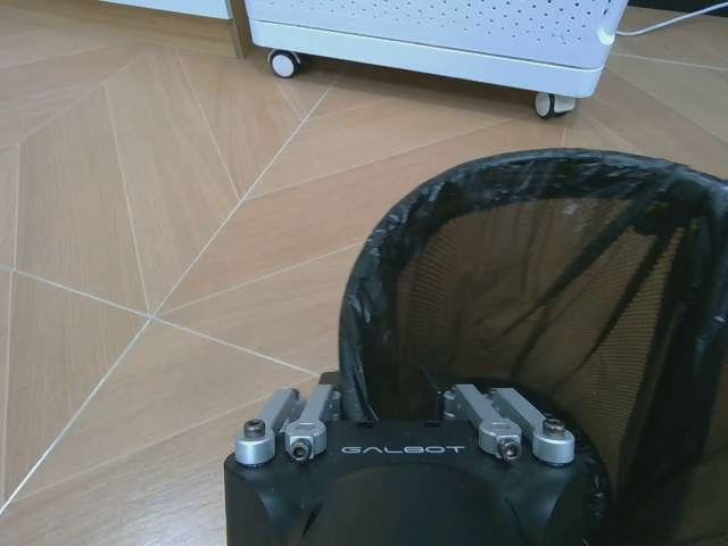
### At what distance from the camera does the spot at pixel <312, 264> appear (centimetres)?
About 54.6cm.

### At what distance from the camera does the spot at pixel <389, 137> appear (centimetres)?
About 69.7cm.

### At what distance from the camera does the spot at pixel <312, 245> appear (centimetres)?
About 56.5cm.

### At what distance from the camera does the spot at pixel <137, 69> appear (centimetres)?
About 83.5cm.

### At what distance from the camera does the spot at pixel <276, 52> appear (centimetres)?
About 77.5cm.

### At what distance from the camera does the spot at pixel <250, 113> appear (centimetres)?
About 74.2cm.

